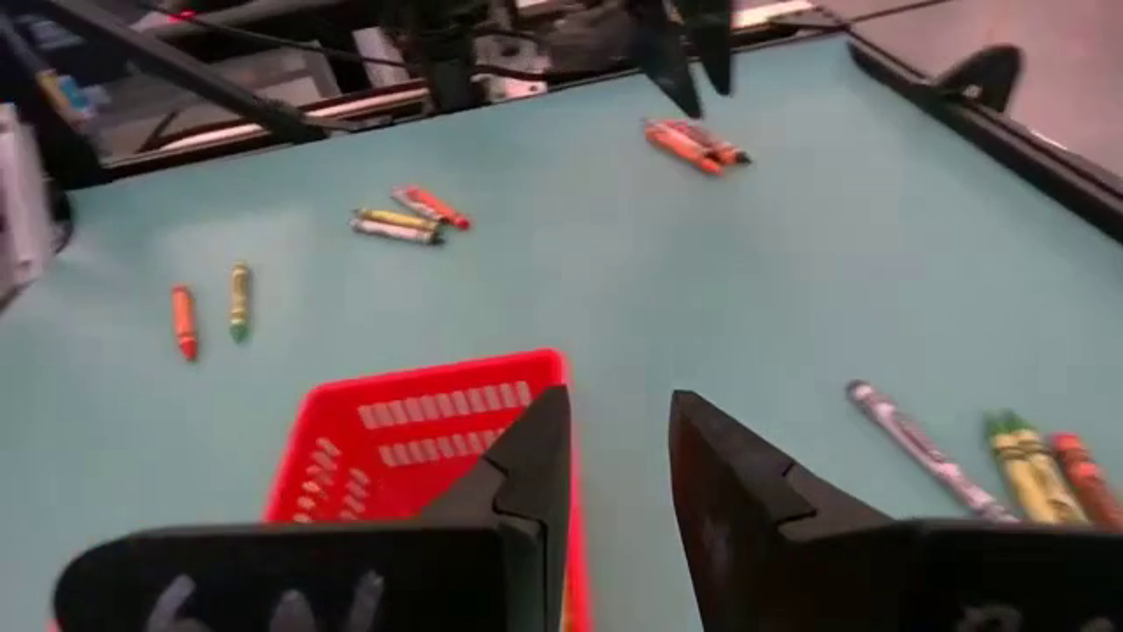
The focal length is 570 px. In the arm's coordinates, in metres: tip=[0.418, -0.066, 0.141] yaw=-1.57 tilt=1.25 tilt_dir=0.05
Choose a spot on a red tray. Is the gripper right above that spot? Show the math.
Red tray: at (422, 446)
Where the gripper would land: below the picture
Offset right in the picture ≈ -0.097 m
Offset up in the picture ≈ 0.091 m
Picture right, in the arm's axes = (cos(yaw), sin(yaw)) = (cos(-1.57), sin(-1.57)) = (0.001, -1.000)
Picture up, in the arm's axes = (-sin(yaw), cos(yaw)) = (1.000, 0.001)
Move = offset right × picture right + offset up × picture up = -0.097 × (0.001, -1.000) + 0.091 × (1.000, 0.001) = (0.091, 0.097) m
New position = tip + move = (0.418, -0.066) + (0.091, 0.097) = (0.509, 0.031) m
Length of the move = √(0.091² + 0.097²) = 0.133 m
Lined up (within 0.02 m)? 0.133 ≥ 0.02, so no
